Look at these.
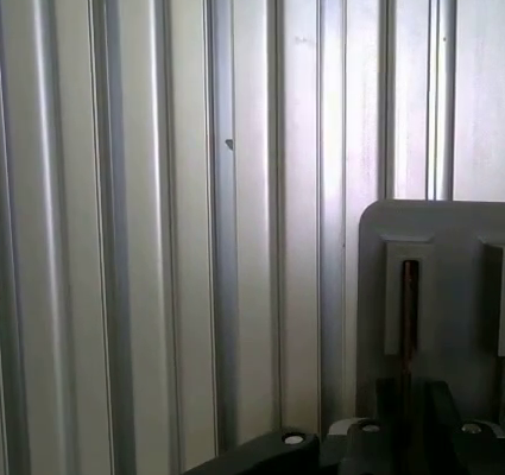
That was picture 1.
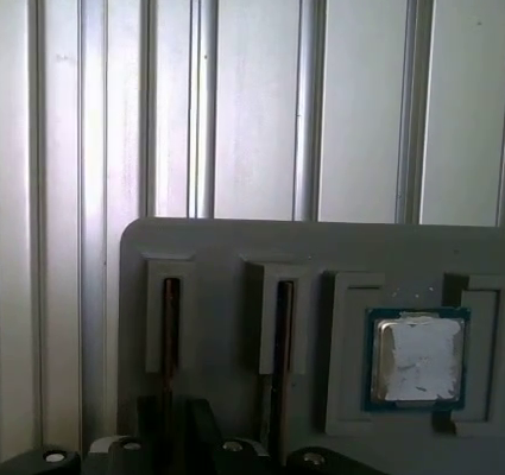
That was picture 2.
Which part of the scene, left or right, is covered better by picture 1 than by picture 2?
Left
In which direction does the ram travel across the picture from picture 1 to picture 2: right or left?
Left
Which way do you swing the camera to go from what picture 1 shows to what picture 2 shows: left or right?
Right
